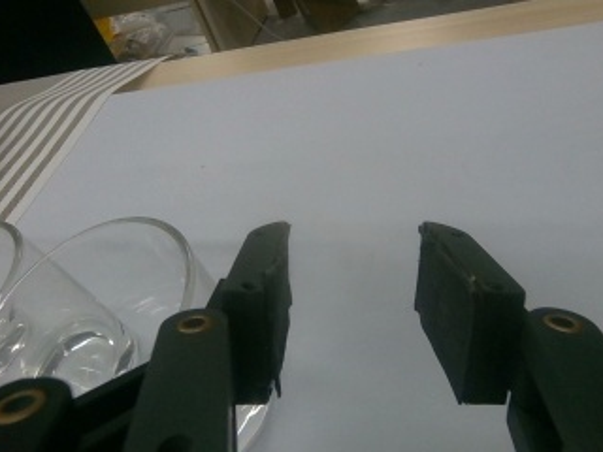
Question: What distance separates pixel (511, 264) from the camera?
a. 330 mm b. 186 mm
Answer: b

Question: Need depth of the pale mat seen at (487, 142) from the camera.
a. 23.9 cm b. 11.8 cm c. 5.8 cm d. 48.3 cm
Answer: a

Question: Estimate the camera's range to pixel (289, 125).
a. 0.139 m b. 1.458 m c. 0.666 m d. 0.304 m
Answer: d

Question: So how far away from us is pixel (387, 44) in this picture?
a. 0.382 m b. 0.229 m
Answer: a

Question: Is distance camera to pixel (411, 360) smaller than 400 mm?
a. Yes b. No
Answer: a

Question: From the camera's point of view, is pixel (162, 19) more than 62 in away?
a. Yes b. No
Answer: a

